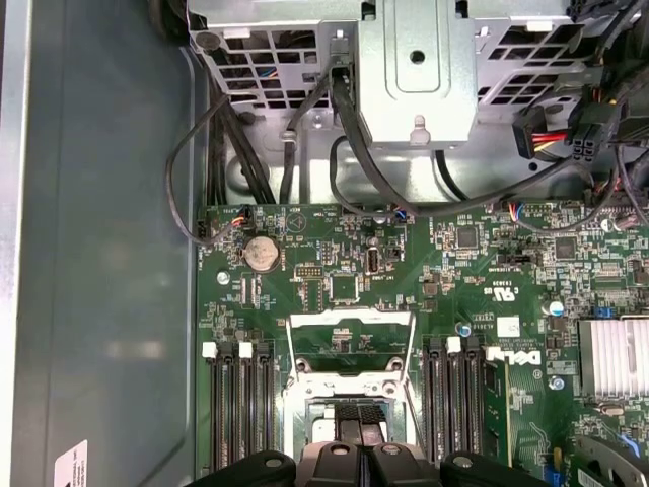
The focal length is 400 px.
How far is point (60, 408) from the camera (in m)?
0.124
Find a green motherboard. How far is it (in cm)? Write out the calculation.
Pixel: (447, 322)
Opposite edges: (197, 340), (581, 346)
Span in pixels = √((581 - 197)² + (346 - 340)²) = 384 px
True span ≈ 22.7 cm
Distance from the camera = focal length × true span / span in pixels = 400 × 22.7 / 384 = 23.6 cm
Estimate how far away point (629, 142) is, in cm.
21.2
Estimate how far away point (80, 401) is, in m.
0.134
